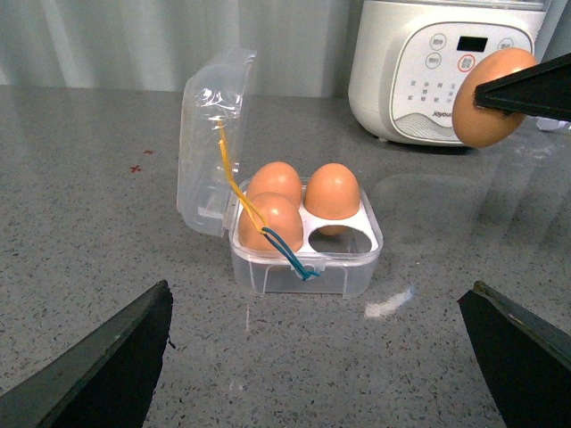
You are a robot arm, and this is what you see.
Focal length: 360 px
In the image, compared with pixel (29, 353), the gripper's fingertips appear higher.
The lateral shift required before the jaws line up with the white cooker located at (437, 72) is 16 centimeters to the right.
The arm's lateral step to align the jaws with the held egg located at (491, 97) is 11 centimeters to the right.
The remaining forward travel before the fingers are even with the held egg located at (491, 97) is 13 centimeters.
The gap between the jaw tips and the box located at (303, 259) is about 12 centimeters.
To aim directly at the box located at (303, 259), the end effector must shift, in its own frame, down.
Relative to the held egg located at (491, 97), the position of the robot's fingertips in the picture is lower.
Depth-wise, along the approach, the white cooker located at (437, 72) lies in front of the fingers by 35 centimeters.
